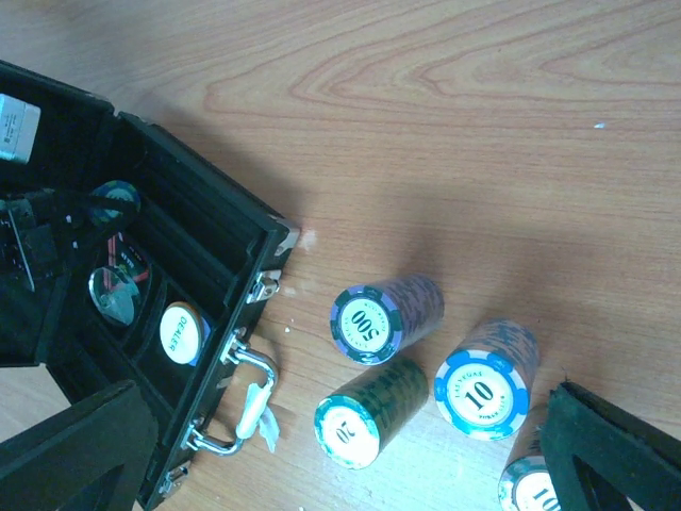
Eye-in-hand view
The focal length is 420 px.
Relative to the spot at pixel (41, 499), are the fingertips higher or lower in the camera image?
higher
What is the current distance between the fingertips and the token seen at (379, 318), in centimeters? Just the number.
10.8
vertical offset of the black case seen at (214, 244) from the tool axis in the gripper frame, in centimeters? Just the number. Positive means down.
6.7
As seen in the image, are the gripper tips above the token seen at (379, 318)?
no
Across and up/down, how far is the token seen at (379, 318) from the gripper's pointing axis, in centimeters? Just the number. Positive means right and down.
1.6, 4.4
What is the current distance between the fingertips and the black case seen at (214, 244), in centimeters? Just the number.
26.7
